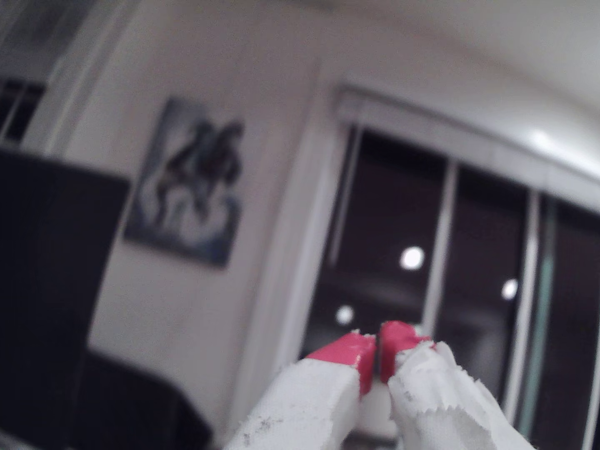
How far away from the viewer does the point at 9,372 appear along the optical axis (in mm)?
621

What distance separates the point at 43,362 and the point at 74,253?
17.1cm

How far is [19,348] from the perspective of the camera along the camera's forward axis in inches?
24.80

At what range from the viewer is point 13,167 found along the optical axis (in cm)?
65.4

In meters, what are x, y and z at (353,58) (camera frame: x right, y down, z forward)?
(0.137, -0.449, 1.316)

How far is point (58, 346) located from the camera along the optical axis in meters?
0.65

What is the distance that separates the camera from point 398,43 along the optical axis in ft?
4.34

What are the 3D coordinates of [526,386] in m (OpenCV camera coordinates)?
(0.623, 0.450, 1.255)

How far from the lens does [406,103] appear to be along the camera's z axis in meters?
1.30

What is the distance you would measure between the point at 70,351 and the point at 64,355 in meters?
0.01

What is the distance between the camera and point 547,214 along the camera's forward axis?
1320 millimetres

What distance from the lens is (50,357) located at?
0.64m

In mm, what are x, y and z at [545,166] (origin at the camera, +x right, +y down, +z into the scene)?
(678, -167, 1291)

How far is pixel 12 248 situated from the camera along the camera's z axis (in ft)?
2.11
